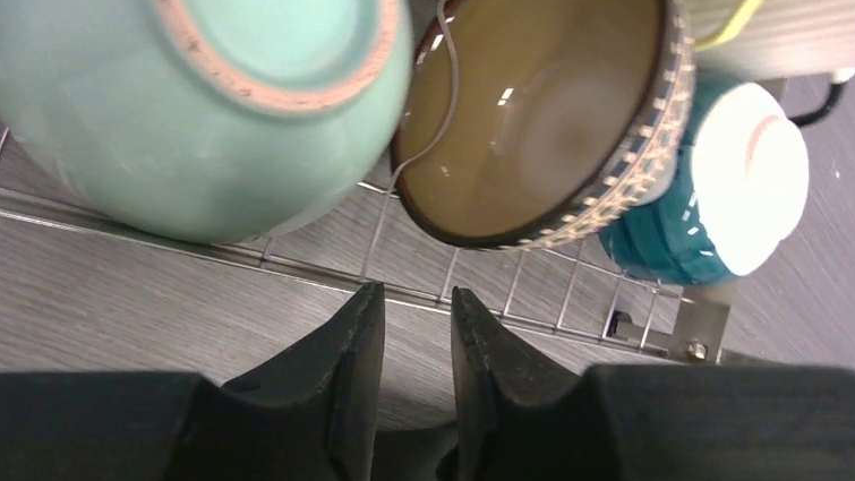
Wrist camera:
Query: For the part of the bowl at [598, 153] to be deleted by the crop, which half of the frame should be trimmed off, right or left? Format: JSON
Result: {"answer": "right"}
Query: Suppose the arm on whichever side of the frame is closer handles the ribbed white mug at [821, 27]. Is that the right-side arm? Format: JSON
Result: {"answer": "yes"}
